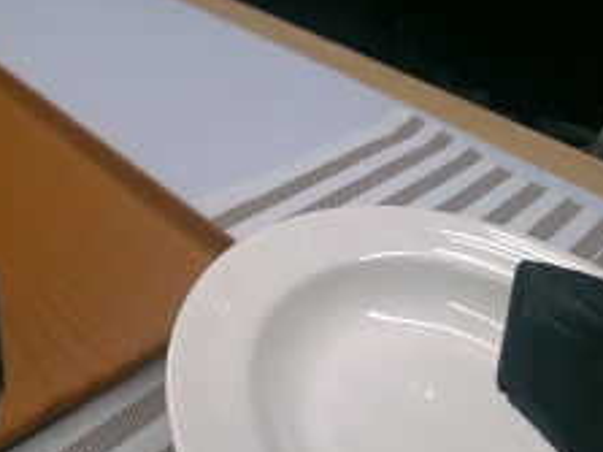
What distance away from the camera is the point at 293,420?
0.691ft

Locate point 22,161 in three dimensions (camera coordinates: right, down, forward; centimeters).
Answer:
(-16.0, -3.8, 31.8)

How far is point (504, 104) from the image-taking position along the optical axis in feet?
5.99

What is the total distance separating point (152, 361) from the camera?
0.23 m

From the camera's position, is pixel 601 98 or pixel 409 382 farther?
pixel 601 98

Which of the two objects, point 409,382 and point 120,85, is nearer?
point 409,382

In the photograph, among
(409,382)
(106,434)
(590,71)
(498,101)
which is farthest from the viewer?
(498,101)

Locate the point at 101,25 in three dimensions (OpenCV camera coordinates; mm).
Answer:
(-176, -177, 502)

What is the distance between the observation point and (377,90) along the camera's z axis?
51.9cm

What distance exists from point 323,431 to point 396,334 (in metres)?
0.06

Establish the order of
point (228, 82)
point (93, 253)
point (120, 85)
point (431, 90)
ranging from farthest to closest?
point (431, 90), point (228, 82), point (120, 85), point (93, 253)

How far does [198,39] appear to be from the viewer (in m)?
0.52

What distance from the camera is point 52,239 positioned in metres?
0.27

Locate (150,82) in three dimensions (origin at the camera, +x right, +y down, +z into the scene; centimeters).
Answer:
(-11.3, -10.7, 43.0)

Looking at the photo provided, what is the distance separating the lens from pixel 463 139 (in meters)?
0.44

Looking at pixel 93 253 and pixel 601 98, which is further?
pixel 601 98

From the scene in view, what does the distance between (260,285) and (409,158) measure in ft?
0.66

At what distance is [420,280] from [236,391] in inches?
4.44

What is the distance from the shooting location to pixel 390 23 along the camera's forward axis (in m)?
1.72

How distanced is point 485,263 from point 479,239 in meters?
0.01

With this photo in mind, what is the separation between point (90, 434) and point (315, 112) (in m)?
0.30

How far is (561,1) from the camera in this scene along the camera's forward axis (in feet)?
5.42

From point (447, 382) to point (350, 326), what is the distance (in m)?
0.04
